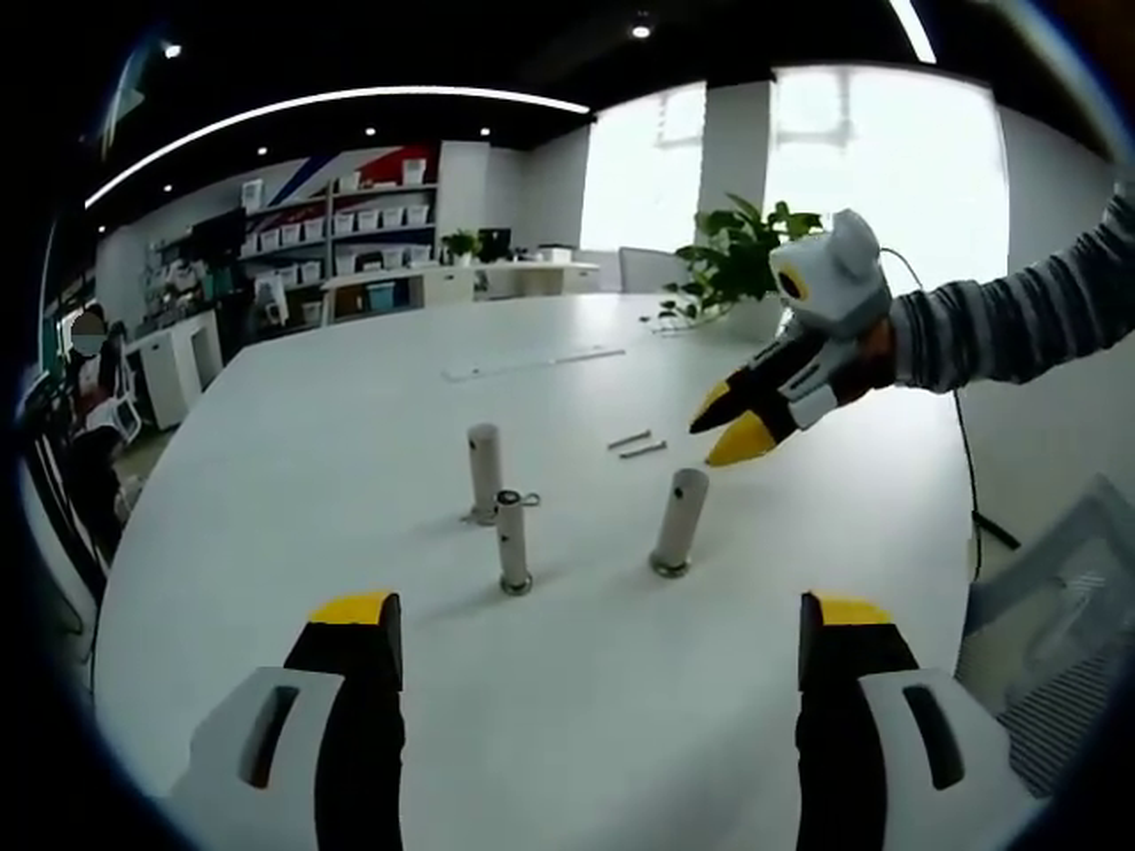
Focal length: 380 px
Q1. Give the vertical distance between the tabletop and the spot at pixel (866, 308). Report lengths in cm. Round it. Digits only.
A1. 17

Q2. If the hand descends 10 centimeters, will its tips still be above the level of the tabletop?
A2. No.

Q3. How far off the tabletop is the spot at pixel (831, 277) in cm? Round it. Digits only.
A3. 18

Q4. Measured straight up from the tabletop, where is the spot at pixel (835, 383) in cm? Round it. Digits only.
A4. 11

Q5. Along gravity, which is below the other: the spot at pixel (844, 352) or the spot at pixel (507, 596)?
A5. spot at pixel (507, 596)

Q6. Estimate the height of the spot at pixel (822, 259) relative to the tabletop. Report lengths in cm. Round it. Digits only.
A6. 19

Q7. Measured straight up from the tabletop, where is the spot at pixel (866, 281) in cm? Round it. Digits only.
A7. 18

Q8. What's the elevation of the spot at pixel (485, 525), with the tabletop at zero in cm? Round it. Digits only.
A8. 0

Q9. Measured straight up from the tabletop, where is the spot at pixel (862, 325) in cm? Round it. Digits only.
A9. 15

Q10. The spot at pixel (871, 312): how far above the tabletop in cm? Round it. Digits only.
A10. 16

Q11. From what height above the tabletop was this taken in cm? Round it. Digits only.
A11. 17

